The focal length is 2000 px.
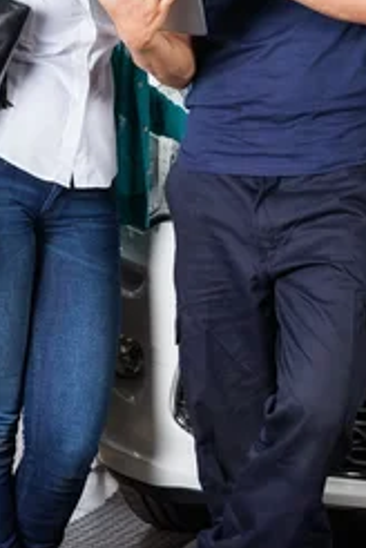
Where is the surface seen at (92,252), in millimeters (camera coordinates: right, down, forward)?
(-166, -39, 3693)

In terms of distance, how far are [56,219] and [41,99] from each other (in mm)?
228

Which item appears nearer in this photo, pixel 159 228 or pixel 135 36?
pixel 135 36

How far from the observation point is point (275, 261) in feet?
11.3

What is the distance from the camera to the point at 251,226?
11.3 feet

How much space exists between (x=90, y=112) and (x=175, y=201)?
265mm

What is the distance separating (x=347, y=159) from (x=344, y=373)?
36cm

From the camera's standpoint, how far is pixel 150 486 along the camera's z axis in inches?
153

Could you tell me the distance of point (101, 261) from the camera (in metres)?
3.71

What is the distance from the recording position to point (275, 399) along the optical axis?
11.3ft

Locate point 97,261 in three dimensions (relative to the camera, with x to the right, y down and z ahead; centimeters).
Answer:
(-16, -2, 370)

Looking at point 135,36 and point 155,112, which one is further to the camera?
point 155,112

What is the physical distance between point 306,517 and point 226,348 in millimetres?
319

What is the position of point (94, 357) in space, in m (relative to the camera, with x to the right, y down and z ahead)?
(-0.16, 0.15, 3.69)

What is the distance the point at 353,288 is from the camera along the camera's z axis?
3.38 metres

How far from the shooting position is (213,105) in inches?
137

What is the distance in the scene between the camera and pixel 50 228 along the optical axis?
367 cm

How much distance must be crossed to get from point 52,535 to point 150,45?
0.99 metres

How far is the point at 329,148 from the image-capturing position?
3395 mm

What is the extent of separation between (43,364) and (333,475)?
0.57 meters
